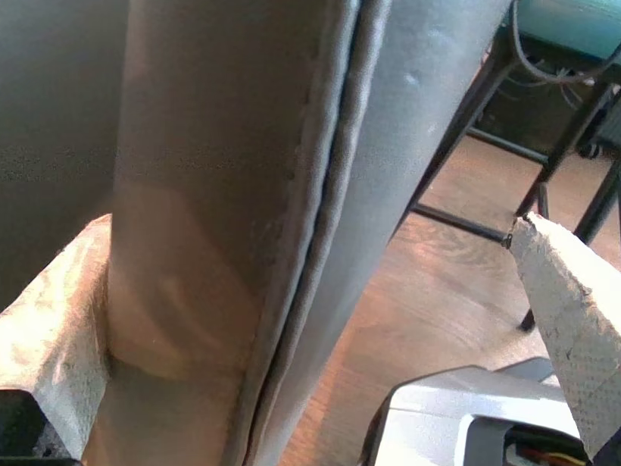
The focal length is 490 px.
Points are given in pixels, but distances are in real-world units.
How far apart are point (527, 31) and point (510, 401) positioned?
505 mm

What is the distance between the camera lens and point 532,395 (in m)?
0.673

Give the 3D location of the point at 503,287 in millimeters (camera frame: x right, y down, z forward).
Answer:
(470, 134, 1221)

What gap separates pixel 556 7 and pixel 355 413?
69.8cm

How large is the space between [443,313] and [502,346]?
0.141m

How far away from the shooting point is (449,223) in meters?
1.347

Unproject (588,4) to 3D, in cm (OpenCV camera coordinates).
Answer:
(37.2, -30.6, 69.1)

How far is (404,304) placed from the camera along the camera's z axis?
1092 mm

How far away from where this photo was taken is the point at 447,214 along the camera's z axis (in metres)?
1.372

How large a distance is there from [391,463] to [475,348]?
561 millimetres

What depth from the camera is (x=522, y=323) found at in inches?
44.55

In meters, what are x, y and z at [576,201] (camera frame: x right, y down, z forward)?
(0.769, -0.091, 1.469)

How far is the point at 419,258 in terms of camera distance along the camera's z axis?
3.990ft

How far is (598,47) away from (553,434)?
526mm

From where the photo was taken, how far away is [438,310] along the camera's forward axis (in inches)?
43.59

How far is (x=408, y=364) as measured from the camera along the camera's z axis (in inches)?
38.43

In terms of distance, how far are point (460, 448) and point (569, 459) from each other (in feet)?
0.652

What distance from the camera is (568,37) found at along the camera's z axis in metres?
0.703
